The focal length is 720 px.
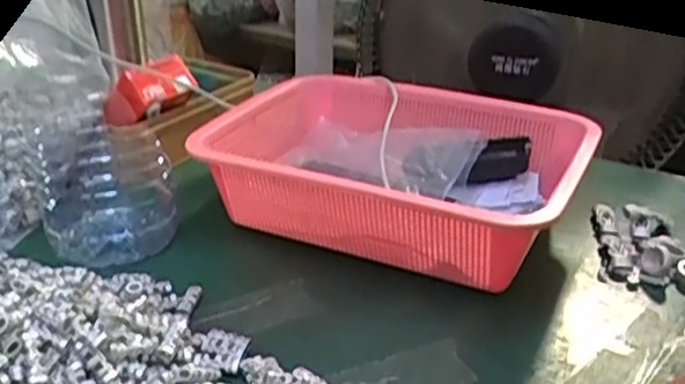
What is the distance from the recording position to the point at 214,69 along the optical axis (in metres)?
0.82

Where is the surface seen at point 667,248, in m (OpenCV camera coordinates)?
(0.252, 0.044, 0.564)

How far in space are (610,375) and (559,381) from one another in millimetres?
34

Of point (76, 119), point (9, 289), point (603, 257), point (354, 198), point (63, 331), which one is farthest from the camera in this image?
point (76, 119)

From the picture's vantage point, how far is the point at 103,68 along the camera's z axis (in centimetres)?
66.0

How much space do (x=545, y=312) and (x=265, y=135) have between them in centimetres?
29.3

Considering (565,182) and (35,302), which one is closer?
(35,302)

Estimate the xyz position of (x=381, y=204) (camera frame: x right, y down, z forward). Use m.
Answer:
(0.027, 0.008, 0.501)

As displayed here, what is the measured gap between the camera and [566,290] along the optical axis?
1.741 ft

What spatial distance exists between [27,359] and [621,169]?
1.793 ft

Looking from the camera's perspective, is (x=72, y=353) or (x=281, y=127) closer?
(x=72, y=353)

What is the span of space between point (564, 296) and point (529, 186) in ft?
0.36

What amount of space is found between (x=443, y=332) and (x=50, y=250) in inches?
12.34

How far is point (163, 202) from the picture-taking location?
59.9 centimetres

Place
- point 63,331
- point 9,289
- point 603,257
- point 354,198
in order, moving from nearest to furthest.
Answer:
point 63,331 < point 9,289 < point 354,198 < point 603,257

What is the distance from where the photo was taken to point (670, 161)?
2.656 ft

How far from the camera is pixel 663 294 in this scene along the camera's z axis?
0.53 m

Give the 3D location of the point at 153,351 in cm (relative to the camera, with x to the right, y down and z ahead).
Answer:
(-11.5, 9.6, 43.9)

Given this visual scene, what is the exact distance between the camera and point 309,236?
0.57m

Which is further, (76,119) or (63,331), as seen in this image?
(76,119)

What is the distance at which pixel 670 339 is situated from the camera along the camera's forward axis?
19.21 inches

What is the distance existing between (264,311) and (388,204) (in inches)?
4.56

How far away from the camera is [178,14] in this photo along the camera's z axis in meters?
1.82
